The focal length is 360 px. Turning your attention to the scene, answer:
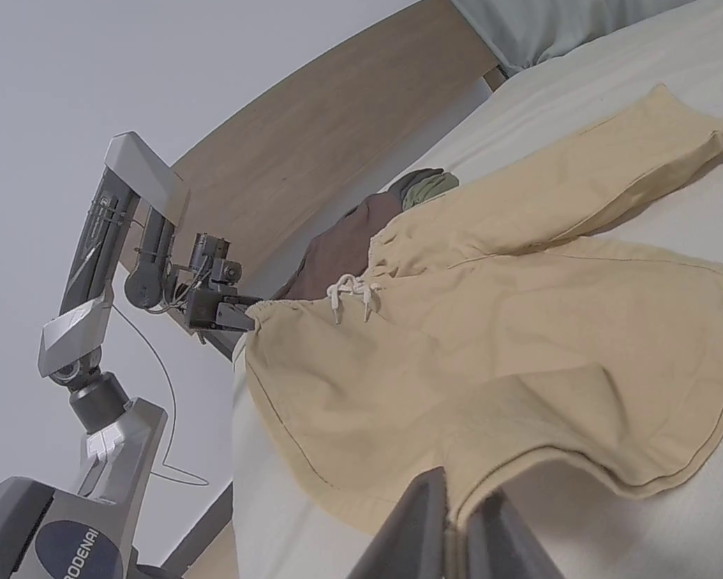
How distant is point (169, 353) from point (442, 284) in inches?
41.19

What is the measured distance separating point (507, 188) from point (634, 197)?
0.153 metres

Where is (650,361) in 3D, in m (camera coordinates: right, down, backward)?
(0.129, 0.034, -0.129)

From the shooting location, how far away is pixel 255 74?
3.631 ft

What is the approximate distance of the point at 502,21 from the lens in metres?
1.113

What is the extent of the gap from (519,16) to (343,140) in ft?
2.656

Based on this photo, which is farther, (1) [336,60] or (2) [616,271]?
(1) [336,60]

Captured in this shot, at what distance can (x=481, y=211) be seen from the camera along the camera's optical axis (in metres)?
0.358

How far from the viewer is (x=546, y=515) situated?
4.98 inches

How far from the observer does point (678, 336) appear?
0.125 meters

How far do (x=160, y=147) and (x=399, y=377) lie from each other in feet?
3.693

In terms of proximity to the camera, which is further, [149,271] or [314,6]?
[314,6]

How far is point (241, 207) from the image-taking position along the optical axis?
3.498ft

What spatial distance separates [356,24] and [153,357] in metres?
1.332

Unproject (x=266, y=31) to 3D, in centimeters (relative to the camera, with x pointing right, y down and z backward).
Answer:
(-36.6, -86.9, -109.9)

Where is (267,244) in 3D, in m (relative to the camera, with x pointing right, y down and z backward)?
(-0.280, -0.129, -1.085)

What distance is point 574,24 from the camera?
911 millimetres

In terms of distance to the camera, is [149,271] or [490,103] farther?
[490,103]

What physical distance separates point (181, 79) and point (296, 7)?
475 mm

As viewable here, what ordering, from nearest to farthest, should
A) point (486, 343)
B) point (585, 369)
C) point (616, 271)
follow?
point (585, 369) < point (616, 271) < point (486, 343)

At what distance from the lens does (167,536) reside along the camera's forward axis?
1.127 m

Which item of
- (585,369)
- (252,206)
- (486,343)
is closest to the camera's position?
(585,369)

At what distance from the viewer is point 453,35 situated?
1209 millimetres
